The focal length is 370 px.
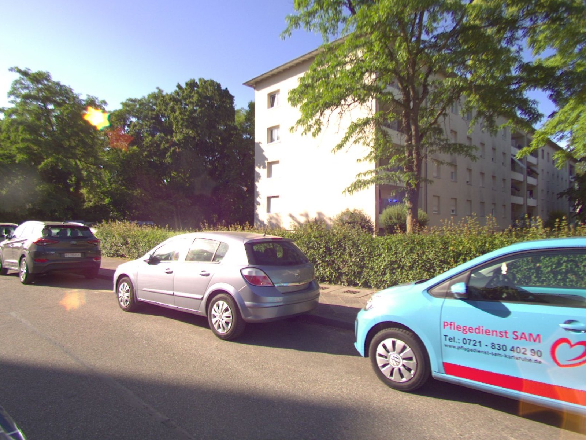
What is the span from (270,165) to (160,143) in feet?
38.8

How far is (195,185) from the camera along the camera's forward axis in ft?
118

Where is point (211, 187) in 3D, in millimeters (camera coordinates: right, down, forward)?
(-8161, -3109, 35930)

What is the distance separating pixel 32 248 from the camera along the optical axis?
9.08 m

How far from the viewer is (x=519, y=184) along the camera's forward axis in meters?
46.9

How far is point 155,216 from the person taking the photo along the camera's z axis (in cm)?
3380

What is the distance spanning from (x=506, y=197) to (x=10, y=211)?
45613 millimetres

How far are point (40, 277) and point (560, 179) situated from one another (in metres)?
71.9

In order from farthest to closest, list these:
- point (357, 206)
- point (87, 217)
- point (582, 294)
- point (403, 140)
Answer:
1. point (87, 217)
2. point (357, 206)
3. point (403, 140)
4. point (582, 294)

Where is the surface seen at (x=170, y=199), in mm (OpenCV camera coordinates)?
(-13178, -2109, 38713)

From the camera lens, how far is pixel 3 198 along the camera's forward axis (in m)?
23.8

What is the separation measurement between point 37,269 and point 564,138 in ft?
74.9

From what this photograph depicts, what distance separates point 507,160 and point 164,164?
119ft

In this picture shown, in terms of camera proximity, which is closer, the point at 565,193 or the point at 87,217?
the point at 87,217

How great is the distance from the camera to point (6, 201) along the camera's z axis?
23596 millimetres

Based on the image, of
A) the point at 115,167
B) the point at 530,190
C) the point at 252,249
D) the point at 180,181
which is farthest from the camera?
the point at 530,190

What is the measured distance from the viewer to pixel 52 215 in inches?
1113

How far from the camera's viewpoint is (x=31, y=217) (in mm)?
27306

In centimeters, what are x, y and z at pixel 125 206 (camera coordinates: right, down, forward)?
(-1469, -109, 3134)

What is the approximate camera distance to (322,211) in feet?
84.0

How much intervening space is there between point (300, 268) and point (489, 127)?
758 centimetres

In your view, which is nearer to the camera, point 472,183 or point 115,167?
point 115,167

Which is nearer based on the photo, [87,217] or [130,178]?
[130,178]
